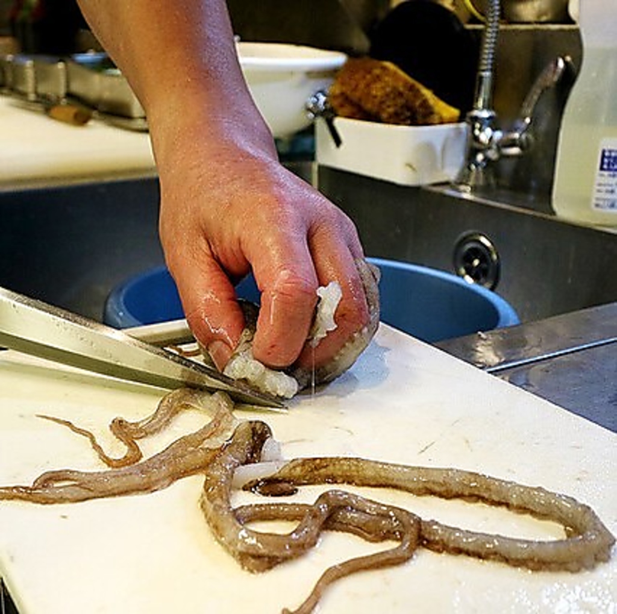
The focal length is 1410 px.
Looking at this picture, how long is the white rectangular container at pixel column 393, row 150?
It's about 0.16 m long.
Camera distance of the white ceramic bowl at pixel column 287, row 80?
The depth is 1.52 m.
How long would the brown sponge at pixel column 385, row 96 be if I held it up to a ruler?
close to 0.14 m
